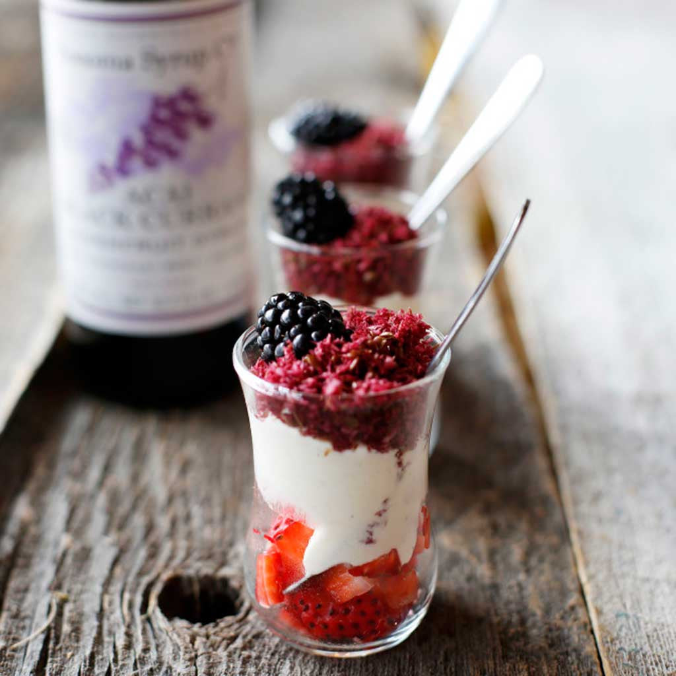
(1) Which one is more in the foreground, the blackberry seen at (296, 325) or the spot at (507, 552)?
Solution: blackberry seen at (296, 325)
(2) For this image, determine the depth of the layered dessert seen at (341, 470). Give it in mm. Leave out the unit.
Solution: 385
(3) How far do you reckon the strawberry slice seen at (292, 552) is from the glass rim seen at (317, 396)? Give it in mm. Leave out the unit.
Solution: 52
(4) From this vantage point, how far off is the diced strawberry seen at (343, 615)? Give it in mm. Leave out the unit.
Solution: 393
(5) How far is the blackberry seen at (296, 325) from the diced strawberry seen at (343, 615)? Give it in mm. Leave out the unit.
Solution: 82
